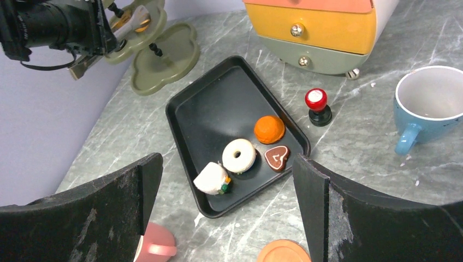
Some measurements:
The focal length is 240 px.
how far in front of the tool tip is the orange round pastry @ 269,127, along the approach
22.0 centimeters
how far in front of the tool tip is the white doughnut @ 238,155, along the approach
18.6 centimeters
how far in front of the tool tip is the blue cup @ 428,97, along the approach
17.4 centimeters
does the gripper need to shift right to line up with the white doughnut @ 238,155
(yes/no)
yes
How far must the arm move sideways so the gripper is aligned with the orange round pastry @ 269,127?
7.1 centimeters right
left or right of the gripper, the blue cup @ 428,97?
right
